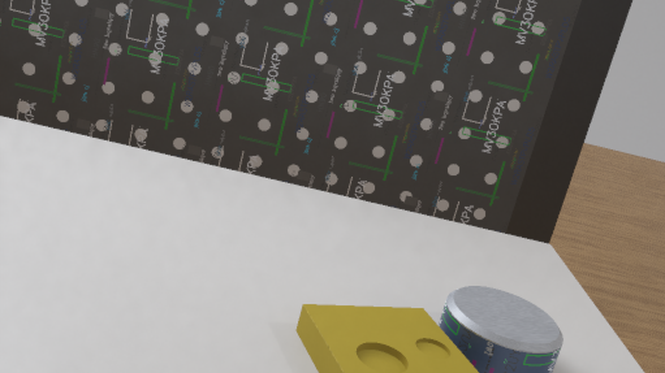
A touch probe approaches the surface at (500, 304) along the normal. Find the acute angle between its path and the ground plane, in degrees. about 90 deg
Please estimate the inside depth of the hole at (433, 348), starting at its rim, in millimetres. about 3 millimetres
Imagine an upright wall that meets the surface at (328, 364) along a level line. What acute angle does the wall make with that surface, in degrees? about 1 deg
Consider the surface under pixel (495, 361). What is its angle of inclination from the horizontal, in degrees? about 90 deg
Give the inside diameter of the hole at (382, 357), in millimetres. about 33 millimetres
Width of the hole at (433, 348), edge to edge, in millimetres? about 24 millimetres
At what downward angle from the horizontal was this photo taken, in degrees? about 18 deg
